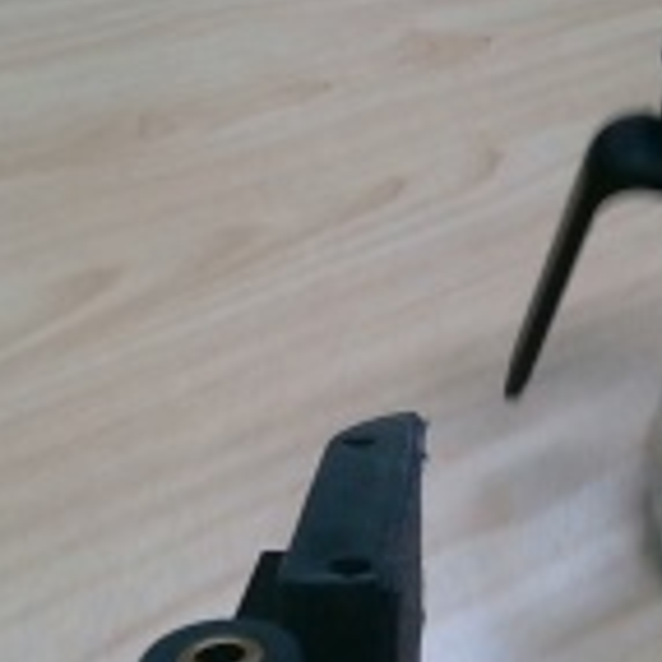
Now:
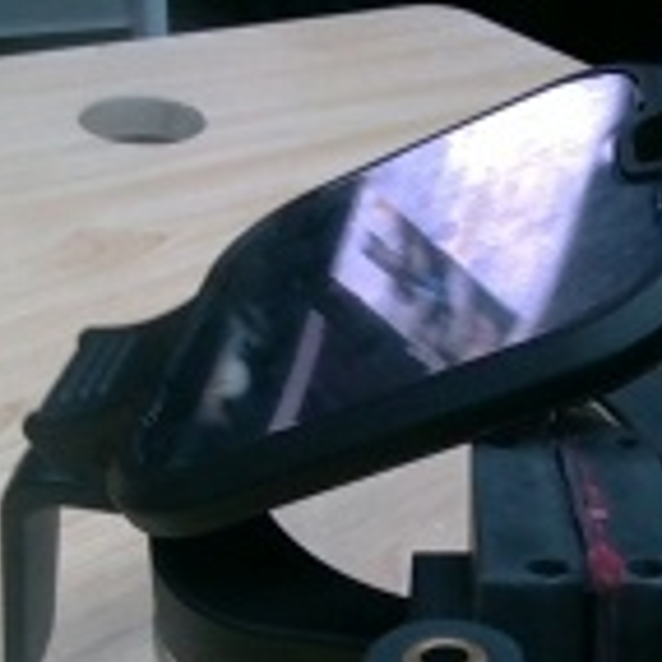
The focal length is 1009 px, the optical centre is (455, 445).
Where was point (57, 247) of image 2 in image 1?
[396, 45]
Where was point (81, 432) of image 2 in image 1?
out of view
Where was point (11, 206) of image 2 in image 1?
[343, 7]
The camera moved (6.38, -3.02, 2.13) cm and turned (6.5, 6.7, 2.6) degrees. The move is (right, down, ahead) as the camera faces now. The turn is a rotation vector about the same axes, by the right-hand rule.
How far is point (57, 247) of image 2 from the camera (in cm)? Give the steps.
Same point in image 1: (396, 45)
Lens distortion: small
With the camera's turn undone = (396, 45) rotated by (-6.5, -6.7, -2.6) degrees = (265, 173)
Disparity in x = 265 - 57 = 208 px
Pixels from centre = 265 - 455 = -190 px
Depth = (focal length * move right - pixels from centre * move ahead) / disparity = (1009 * 6.38 - (-190) * 2.13) / 208 = (6437.42 - (-404.7)) / 208 = 6842.12 / 208 = 32.9 cm
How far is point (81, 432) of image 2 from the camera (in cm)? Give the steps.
Same point in image 1: out of view, so can't triangulate
Depth: about 13.1 cm
